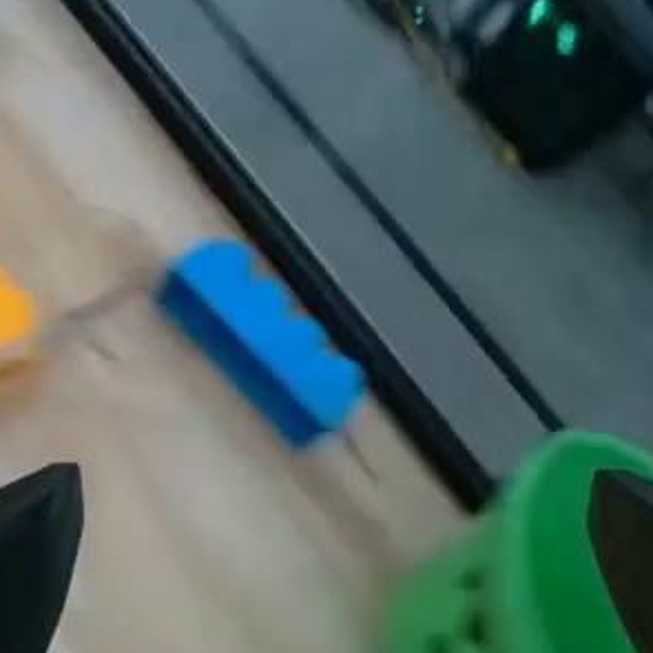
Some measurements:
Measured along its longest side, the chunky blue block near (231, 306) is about 12.9cm.
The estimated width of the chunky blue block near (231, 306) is 5.2cm.
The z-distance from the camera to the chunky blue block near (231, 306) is 40.6cm.
